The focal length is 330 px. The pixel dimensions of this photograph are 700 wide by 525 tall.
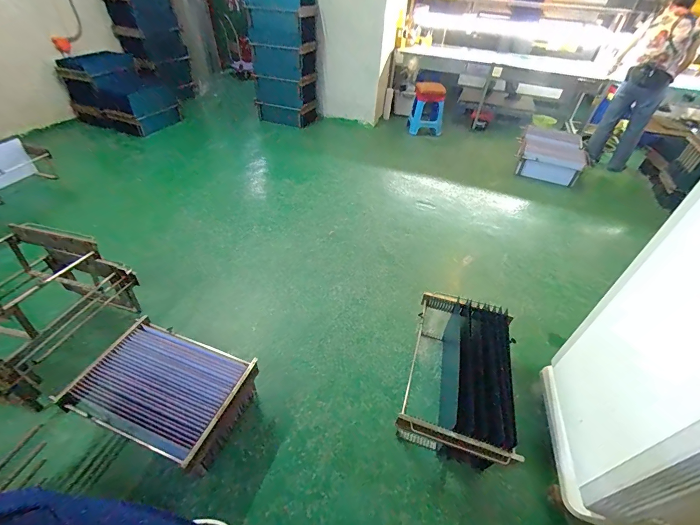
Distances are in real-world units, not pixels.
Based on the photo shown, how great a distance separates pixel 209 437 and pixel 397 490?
2.402 feet

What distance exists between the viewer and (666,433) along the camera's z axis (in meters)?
0.869

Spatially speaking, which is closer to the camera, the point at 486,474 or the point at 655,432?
the point at 655,432

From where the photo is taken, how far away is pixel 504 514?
4.100 ft

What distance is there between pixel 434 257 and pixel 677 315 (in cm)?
144.4

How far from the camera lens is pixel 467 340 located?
1453 mm

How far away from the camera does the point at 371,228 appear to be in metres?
2.498

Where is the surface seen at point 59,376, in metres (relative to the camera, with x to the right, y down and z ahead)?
(-1.516, 0.595, 1.703)

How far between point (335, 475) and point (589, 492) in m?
0.889

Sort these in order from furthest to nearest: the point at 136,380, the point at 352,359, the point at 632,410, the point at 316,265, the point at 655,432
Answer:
1. the point at 316,265
2. the point at 352,359
3. the point at 136,380
4. the point at 632,410
5. the point at 655,432

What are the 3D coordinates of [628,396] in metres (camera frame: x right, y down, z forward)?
(0.891, 0.427, 1.043)

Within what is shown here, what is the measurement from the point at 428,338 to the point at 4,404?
73.78 inches

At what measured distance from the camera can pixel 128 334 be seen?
1365 millimetres

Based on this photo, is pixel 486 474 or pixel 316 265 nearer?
pixel 486 474

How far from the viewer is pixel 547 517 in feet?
4.071

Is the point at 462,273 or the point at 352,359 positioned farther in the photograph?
the point at 462,273

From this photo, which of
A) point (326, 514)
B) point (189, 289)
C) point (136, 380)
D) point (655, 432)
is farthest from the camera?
point (189, 289)

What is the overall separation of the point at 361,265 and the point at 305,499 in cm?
135.1

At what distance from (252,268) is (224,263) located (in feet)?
0.650

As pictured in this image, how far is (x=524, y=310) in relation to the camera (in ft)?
6.652

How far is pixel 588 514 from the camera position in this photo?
1148mm

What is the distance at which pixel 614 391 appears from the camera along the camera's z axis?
3.629ft

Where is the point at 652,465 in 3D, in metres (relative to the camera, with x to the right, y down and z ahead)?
(0.830, 0.557, 0.893)
